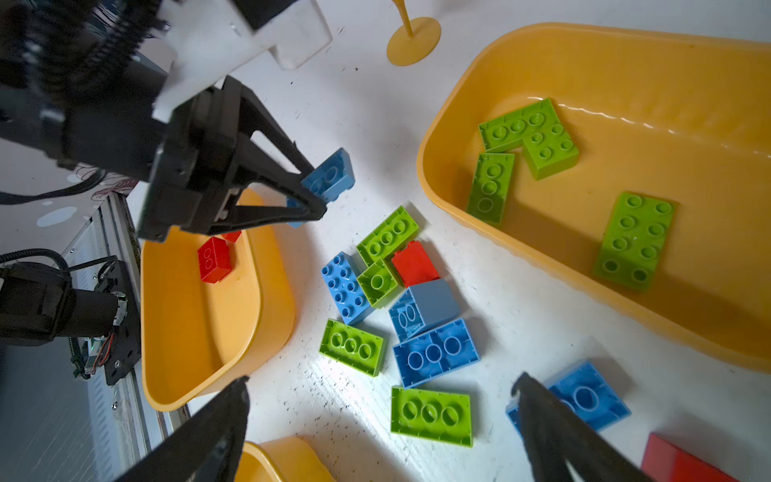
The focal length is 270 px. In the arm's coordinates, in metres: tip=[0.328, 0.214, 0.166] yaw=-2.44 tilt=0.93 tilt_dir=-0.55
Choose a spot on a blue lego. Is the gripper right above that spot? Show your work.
Blue lego: at (427, 307)
Where the gripper would land: (451, 372)
Error right in the image ≈ -0.011 m
Error up in the image ≈ 0.046 m
Image right, in the arm's axes = (cos(yaw), sin(yaw)) = (cos(-2.44), sin(-2.44)) = (-0.764, -0.645)
Image up, in the arm's axes = (-sin(yaw), cos(yaw)) = (0.645, -0.764)
Move = error right * image right + error up * image up = -0.011 * (-0.764, -0.645) + 0.046 * (0.645, -0.764) = (0.038, -0.028) m
Goal = tip + move = (0.328, 0.214) + (0.038, -0.028) = (0.366, 0.186) m
Length of the move = sqrt(0.038^2 + (-0.028)^2) = 0.047 m
Lined up (within 0.02 m)? 0.047 >= 0.02, so no
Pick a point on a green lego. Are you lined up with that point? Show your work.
Green lego: at (349, 345)
Where the gripper would land: (451, 372)
Error right in the image ≈ -0.095 m
Error up in the image ≈ 0.021 m
Image right, in the arm's axes = (cos(yaw), sin(yaw)) = (cos(-2.44), sin(-2.44)) = (-0.764, -0.645)
Image up, in the arm's axes = (-sin(yaw), cos(yaw)) = (0.645, -0.764)
Move = error right * image right + error up * image up = -0.095 * (-0.764, -0.645) + 0.021 * (0.645, -0.764) = (0.086, 0.045) m
Goal = tip + move = (0.328, 0.214) + (0.086, 0.045) = (0.414, 0.259) m
Length of the move = sqrt(0.086^2 + 0.045^2) = 0.097 m
Lined up (within 0.02 m)? 0.097 >= 0.02, so no
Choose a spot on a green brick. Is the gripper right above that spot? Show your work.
Green brick: at (432, 415)
Where the gripper would land: (451, 372)
Error right in the image ≈ -0.020 m
Error up in the image ≈ -0.029 m
Image right, in the arm's axes = (cos(yaw), sin(yaw)) = (cos(-2.44), sin(-2.44)) = (-0.764, -0.645)
Image up, in the arm's axes = (-sin(yaw), cos(yaw)) = (0.645, -0.764)
Move = error right * image right + error up * image up = -0.020 * (-0.764, -0.645) + (-0.029) * (0.645, -0.764) = (-0.003, 0.035) m
Goal = tip + move = (0.328, 0.214) + (-0.003, 0.035) = (0.325, 0.249) m
Length of the move = sqrt((-0.003)^2 + 0.035^2) = 0.035 m
Lined up (within 0.02 m)? 0.035 >= 0.02, so no
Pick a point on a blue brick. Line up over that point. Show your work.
Blue brick: at (440, 350)
Where the gripper would land: (451, 372)
Error right in the image ≈ -0.006 m
Error up in the image ≈ 0.015 m
Image right, in the arm's axes = (cos(yaw), sin(yaw)) = (cos(-2.44), sin(-2.44)) = (-0.764, -0.645)
Image up, in the arm's axes = (-sin(yaw), cos(yaw)) = (0.645, -0.764)
Move = error right * image right + error up * image up = -0.006 * (-0.764, -0.645) + 0.015 * (0.645, -0.764) = (0.014, -0.008) m
Goal = tip + move = (0.328, 0.214) + (0.014, -0.008) = (0.342, 0.206) m
Length of the move = sqrt(0.014^2 + (-0.008)^2) = 0.016 m
Lined up before the move (within 0.02 m)? 0.016 < 0.02, so yes
